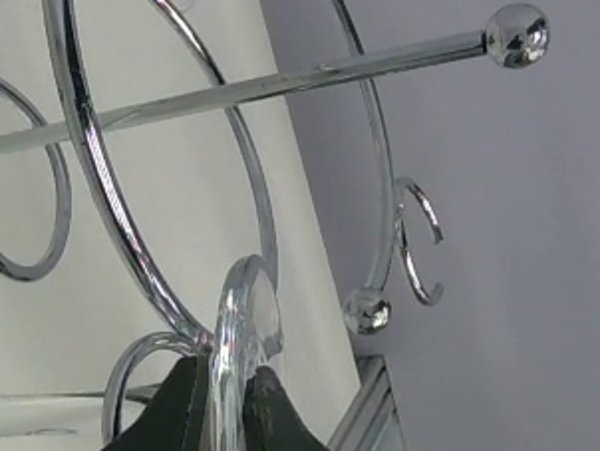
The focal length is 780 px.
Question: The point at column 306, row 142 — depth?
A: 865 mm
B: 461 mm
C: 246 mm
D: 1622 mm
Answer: A

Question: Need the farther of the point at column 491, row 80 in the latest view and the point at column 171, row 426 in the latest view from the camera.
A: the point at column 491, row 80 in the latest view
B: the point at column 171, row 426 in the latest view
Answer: A

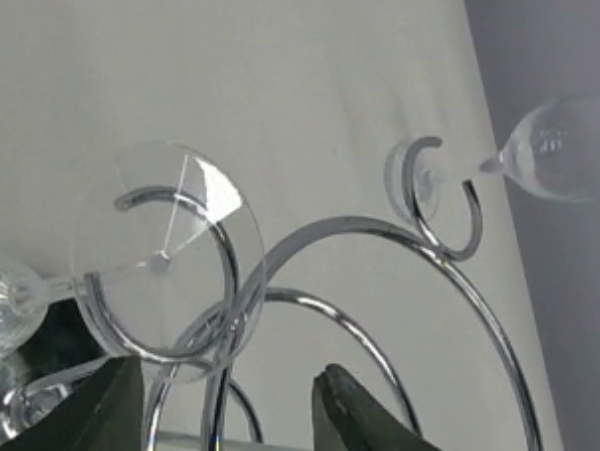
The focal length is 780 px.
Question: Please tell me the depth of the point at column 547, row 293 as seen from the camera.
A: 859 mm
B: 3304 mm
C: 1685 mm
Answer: A

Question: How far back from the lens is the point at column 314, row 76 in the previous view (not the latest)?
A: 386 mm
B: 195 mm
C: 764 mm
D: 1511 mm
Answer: B

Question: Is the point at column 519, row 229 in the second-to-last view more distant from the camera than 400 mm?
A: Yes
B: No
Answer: A

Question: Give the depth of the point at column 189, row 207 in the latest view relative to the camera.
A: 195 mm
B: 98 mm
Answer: A

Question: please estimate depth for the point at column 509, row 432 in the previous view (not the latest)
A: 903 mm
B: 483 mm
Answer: A

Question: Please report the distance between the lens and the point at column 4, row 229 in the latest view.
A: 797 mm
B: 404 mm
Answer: B

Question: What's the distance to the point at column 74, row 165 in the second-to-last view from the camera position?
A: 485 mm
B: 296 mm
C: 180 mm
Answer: A

